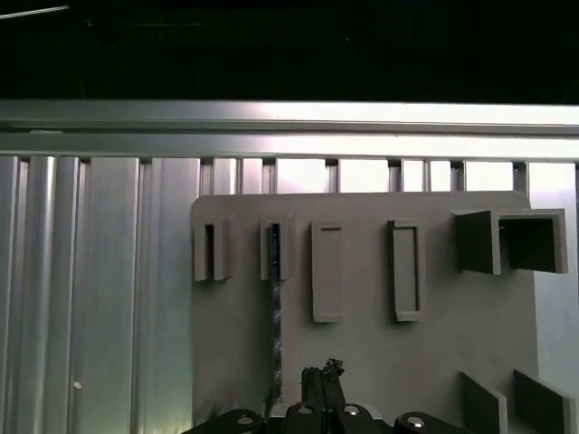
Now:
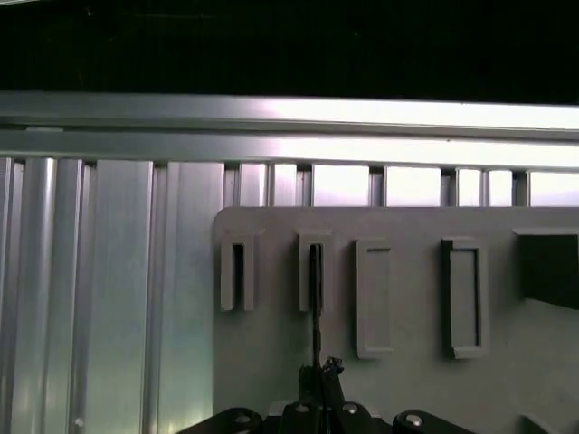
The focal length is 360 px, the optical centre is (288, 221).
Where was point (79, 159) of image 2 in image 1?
[76, 157]
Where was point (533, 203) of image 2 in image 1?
[468, 189]
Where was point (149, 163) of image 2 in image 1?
[136, 159]
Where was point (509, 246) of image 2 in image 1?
[447, 225]
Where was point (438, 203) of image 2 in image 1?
[386, 190]
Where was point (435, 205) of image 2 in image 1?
[382, 191]
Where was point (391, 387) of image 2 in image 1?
[345, 349]
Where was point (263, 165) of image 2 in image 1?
[234, 160]
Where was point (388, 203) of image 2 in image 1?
[342, 190]
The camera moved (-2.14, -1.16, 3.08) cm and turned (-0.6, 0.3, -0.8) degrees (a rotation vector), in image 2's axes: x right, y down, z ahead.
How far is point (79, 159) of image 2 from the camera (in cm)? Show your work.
In image 1: (76, 157)
Lens distortion: small
Corrected for the turn = (76, 157) rotated by (0.6, -0.3, 0.8) degrees = (74, 150)
Parallax in y = 150 - 159 = -9 px, too small to triangulate
Depth by eye ~ 19.4 cm
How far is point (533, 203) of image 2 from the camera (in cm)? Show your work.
In image 1: (468, 189)
Lens distortion: small
Corrected for the turn = (468, 189) rotated by (0.6, -0.3, 0.8) degrees = (466, 188)
Parallax in x = 466 - 533 = -67 px
Pixels from centre = 466 - 288 = 178 px
Depth = (focal length * move right - pixels from centre * move ahead) / parallax = (360 * (-2.14) - 178 * 3.08) / (-67) = (-770.4 - 548.24) / (-67) = -1318.64 / (-67) = 19.7 cm
